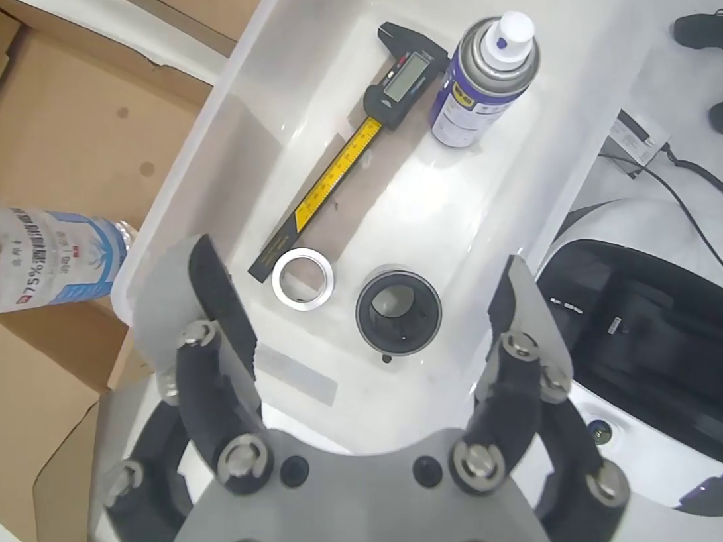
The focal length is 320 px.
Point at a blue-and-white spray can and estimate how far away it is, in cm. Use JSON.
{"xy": [495, 61], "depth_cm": 14.7}
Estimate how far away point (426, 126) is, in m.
0.256
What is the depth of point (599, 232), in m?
0.644
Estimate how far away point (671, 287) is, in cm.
63.3
